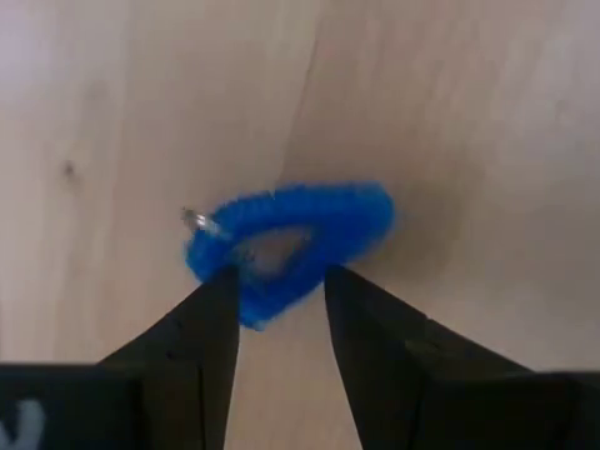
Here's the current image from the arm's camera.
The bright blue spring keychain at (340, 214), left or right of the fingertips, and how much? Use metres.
0.014 metres to the right
